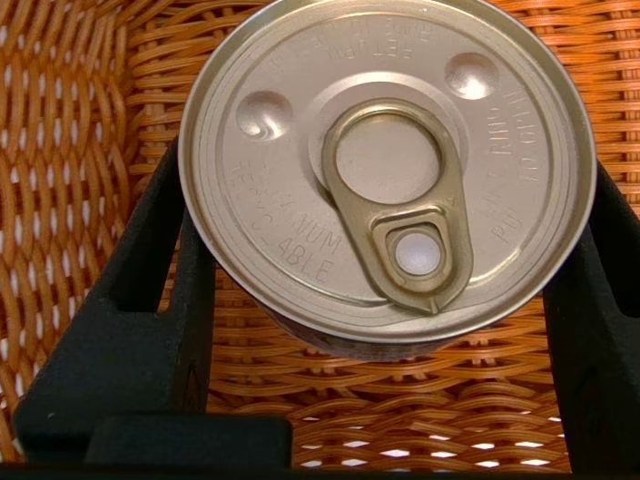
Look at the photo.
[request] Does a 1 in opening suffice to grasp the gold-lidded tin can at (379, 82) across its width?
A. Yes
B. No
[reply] B.
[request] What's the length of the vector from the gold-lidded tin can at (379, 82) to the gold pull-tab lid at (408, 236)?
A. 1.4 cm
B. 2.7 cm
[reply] B.
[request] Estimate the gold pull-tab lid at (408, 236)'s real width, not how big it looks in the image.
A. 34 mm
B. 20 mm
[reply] B.
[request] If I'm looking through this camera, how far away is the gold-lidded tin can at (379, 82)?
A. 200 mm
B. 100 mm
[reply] B.
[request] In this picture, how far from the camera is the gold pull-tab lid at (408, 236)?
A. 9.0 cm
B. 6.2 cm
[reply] A.
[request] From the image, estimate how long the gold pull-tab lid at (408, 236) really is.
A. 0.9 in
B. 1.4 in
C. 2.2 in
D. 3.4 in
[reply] B.
